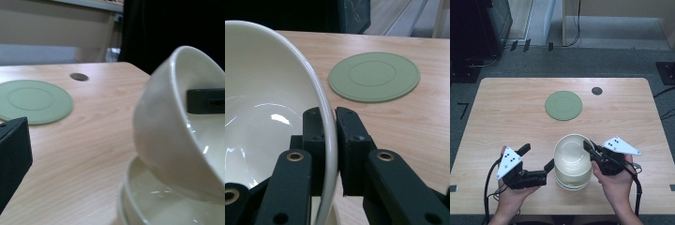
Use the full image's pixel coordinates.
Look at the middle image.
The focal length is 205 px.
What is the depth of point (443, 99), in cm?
29.7
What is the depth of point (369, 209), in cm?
7.0
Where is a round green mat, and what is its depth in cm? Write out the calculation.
Position in the image: (374, 76)
Edges: (328, 77), (419, 77)
Span in the image = 419 - 328 = 91 px
Actual span ≈ 15.6 cm
Distance = focal length * actual span / span in the image = 205 * 15.6 / 91 = 35.1 cm
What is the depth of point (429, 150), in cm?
24.3
